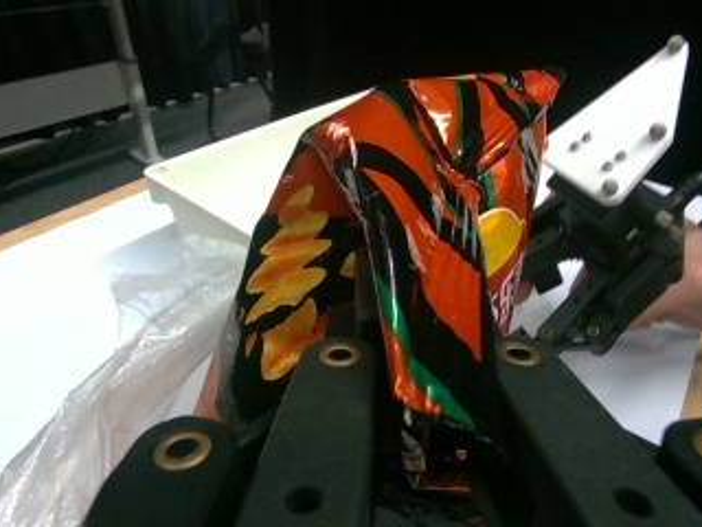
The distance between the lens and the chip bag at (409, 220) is 3.1 in.
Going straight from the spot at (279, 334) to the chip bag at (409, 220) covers 1.8 in.
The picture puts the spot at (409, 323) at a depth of 2.9 in.
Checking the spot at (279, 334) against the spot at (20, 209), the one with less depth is the spot at (279, 334).
